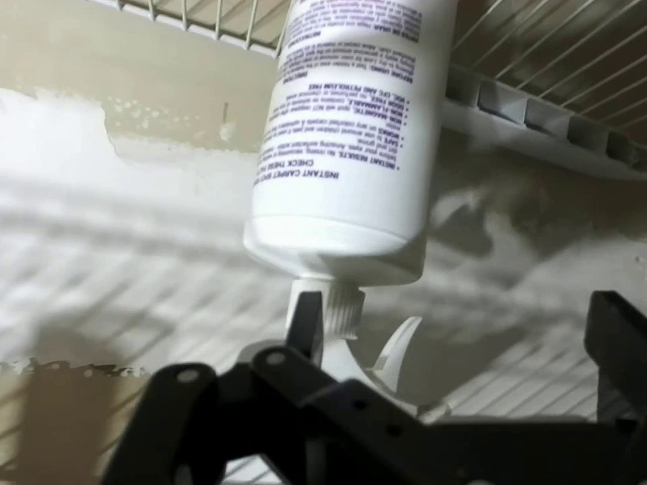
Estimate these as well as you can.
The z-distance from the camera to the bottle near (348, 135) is 18.9 centimeters.
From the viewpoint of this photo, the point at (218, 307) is 42.9 centimeters away.
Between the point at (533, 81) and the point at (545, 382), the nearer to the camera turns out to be the point at (533, 81).
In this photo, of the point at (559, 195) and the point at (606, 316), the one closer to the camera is the point at (606, 316).
